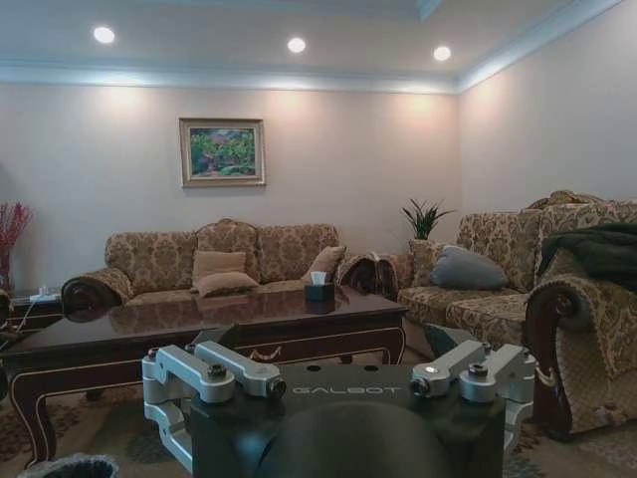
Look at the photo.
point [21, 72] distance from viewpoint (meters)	3.352
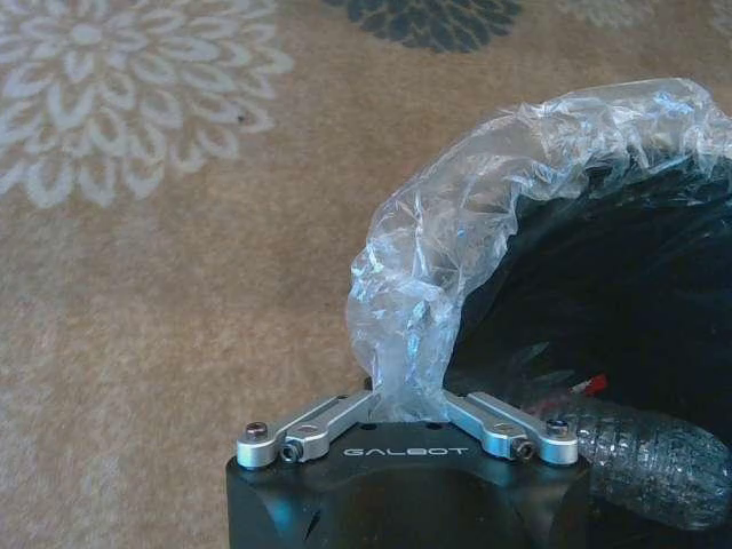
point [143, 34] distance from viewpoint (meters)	0.526
